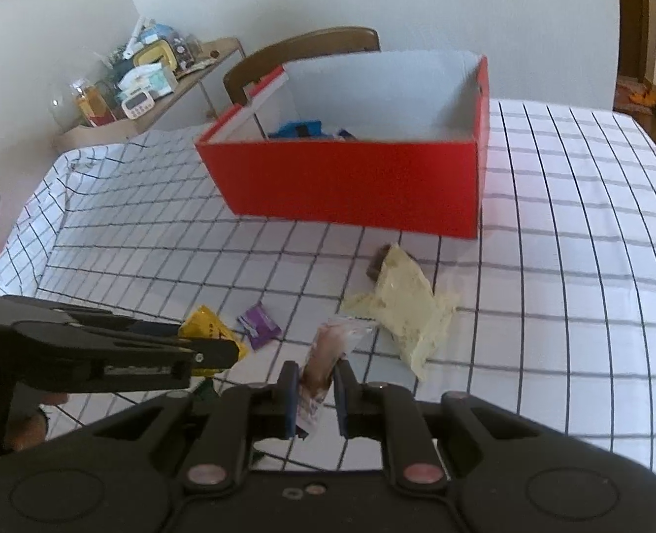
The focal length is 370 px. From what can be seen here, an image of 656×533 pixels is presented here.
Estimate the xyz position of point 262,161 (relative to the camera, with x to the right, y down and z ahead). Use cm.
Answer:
(-6.1, -9.9, 33.2)

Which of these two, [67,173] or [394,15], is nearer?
[67,173]

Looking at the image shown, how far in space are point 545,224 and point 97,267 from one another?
560mm

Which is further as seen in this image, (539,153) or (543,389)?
(539,153)

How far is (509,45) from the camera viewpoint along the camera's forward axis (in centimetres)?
88.5

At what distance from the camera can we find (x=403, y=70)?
0.408m

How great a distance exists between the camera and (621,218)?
286mm

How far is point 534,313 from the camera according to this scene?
0.256m

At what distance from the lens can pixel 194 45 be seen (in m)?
1.055

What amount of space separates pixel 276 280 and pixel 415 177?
6.30 inches

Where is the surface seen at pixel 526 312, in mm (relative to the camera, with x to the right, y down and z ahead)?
(157, 34, 259)

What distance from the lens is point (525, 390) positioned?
220mm

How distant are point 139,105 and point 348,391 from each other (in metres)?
0.941

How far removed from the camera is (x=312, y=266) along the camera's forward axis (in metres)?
0.346

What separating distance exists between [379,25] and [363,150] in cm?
96.1

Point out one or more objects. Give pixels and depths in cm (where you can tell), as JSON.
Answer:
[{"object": "pale yellow-green bag", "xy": [410, 312], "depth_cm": 24.2}, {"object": "purple packet", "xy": [258, 324], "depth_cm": 30.6}, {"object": "clear-wrapped brown snack", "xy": [324, 351]}, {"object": "cluttered shelf", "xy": [147, 85], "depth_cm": 80.8}]

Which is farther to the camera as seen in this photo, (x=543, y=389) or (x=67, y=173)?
(x=67, y=173)

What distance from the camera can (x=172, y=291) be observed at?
375 millimetres
